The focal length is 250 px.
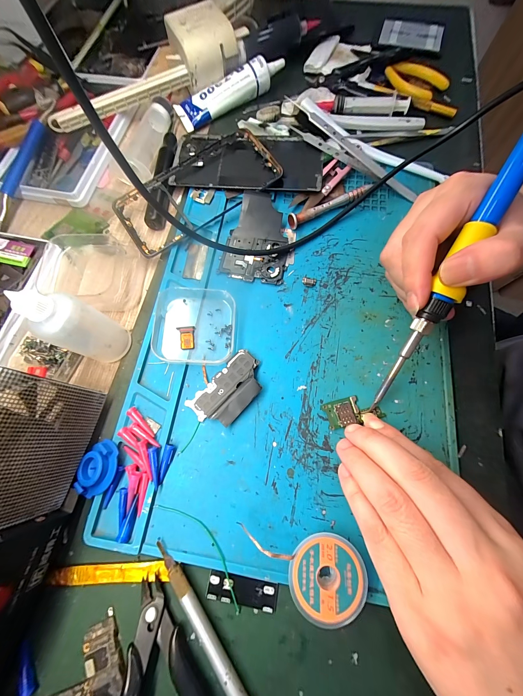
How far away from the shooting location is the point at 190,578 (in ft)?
0.52

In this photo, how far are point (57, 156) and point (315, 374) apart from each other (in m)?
0.37

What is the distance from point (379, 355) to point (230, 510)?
162mm

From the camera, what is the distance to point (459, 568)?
0.360 feet

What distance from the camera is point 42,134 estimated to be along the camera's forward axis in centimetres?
26.6

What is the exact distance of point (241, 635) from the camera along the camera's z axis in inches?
6.00

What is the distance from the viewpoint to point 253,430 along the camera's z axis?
187 mm

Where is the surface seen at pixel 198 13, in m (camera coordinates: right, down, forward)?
(-0.068, -0.366, 0.270)

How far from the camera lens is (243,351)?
0.20 m

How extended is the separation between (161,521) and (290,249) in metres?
0.24

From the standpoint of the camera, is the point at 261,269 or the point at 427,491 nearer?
the point at 427,491

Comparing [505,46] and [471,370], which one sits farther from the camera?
[505,46]

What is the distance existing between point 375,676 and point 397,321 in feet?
0.75

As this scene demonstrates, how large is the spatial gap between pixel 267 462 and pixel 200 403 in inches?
2.61

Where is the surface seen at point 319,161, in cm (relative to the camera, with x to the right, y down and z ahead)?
(5.9, -19.1, 25.2)

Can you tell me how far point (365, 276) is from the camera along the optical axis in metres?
0.22

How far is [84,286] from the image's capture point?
233 mm

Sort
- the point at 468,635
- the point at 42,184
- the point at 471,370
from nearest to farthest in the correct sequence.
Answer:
the point at 468,635 → the point at 471,370 → the point at 42,184

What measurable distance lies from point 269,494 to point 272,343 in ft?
0.37

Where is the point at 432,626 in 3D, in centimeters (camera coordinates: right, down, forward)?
(7.5, 12.3, 10.9)

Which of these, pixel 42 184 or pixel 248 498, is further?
pixel 42 184

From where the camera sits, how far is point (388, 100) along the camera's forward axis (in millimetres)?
275

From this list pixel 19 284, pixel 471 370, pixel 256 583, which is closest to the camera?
pixel 256 583
